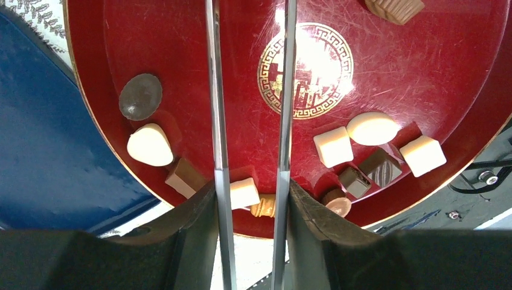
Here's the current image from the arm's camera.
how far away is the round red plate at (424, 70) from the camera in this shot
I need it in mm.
190
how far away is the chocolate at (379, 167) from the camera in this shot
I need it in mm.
217
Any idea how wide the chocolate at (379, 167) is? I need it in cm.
2.8
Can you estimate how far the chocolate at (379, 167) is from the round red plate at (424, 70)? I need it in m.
0.081
